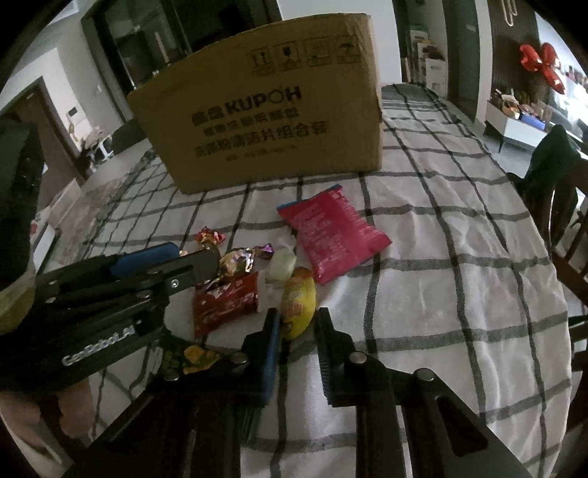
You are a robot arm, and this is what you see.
Where along the depth axis is the surface at (370, 64), counting from the camera in cm? 11.4
Camera-to-surface at (153, 134) range in cm? 17.4
Are the camera and the surface at (301, 106) separated by more than 30 centimeters? True or false? False
the surface at (360, 166) or the surface at (198, 259) nearer to camera surface at (198, 259)
Estimate the distance between the camera and the surface at (117, 218). I need it in cm. 28.6
Tell me the distance from the viewpoint to the surface at (267, 321). I need it in cm. 10.7
For the log: distance between the surface at (360, 166) and the surface at (370, 64) in cm? 9.7
